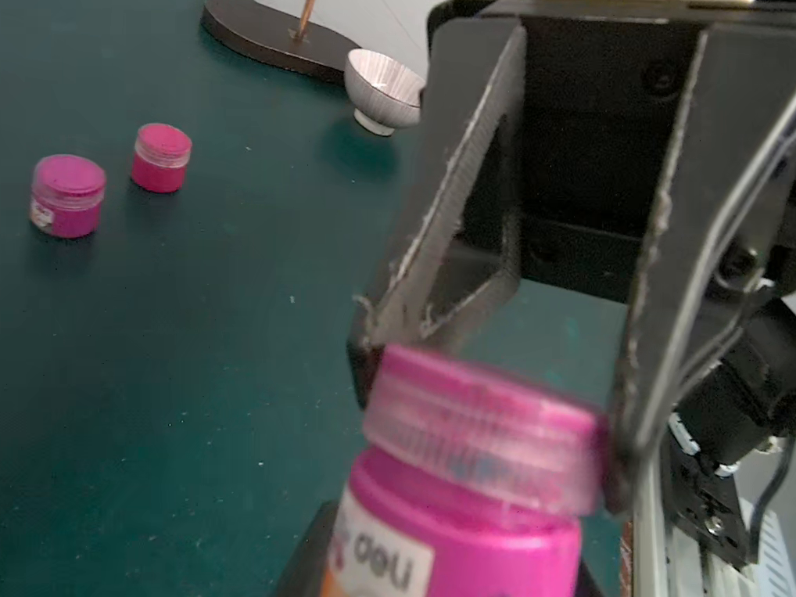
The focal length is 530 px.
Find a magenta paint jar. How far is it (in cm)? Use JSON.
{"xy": [456, 595], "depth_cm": 6.1}
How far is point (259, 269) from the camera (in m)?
0.364
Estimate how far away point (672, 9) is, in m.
0.107
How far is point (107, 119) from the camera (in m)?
0.399
